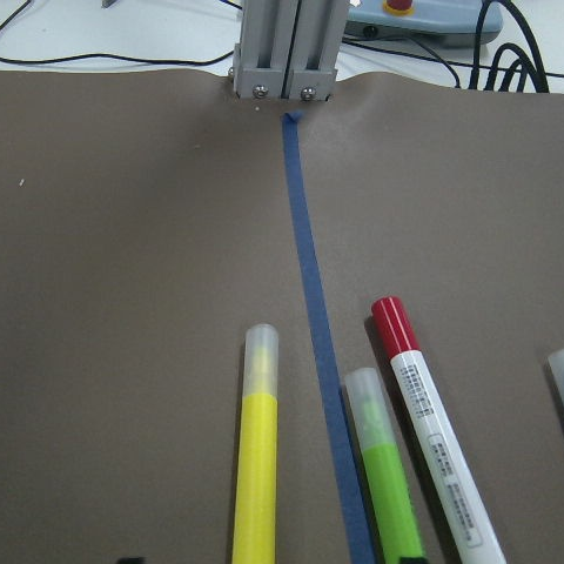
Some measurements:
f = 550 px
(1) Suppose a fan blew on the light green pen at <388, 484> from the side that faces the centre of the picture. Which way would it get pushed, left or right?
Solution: right
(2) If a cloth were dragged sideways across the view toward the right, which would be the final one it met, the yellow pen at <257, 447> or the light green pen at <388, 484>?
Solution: the light green pen
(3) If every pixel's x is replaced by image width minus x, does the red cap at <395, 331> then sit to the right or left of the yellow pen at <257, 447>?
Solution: left
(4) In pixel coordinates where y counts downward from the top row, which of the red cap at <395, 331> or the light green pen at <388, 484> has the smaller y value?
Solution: the red cap
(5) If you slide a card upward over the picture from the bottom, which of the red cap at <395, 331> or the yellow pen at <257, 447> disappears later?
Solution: the red cap
